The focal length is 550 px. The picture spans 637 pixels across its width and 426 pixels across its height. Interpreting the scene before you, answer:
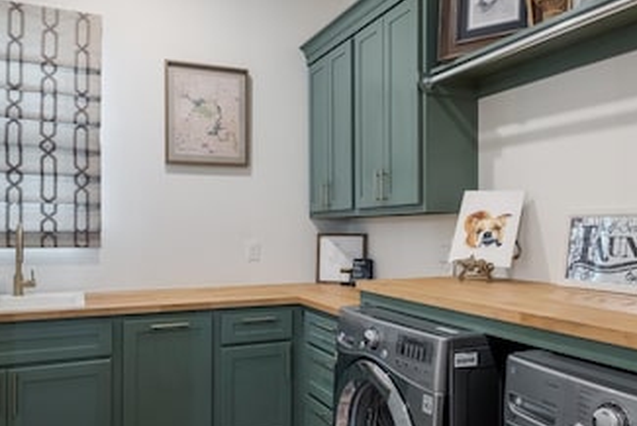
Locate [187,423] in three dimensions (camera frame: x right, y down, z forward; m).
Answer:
(-0.64, 1.03, 2.69)

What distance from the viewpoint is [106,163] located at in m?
3.11

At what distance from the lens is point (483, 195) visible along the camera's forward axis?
95.6 inches

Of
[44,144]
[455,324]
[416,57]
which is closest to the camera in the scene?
[455,324]

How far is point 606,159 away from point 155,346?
6.93 feet

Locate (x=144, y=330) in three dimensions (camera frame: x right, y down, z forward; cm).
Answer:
(-83, 56, 262)

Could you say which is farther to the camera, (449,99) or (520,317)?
(449,99)

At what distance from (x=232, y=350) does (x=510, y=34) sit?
193 centimetres

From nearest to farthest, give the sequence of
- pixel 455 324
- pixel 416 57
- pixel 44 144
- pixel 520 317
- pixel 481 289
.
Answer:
pixel 520 317, pixel 455 324, pixel 481 289, pixel 416 57, pixel 44 144

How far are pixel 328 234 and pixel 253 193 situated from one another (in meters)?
0.55

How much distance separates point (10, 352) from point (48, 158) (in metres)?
1.04

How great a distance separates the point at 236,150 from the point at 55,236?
1127 mm

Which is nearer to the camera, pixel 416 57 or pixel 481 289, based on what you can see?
pixel 481 289

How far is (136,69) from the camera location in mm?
3202

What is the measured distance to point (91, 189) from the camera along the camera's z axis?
9.92 feet

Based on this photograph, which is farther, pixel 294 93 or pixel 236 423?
pixel 294 93

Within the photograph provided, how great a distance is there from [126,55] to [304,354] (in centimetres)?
195

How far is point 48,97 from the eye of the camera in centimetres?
295

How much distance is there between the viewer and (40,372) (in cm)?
244

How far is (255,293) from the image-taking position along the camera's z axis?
9.88 ft

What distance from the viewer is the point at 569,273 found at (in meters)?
2.01

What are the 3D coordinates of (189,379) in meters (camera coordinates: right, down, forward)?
(-0.63, 0.82, 2.70)

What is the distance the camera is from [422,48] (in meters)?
2.45
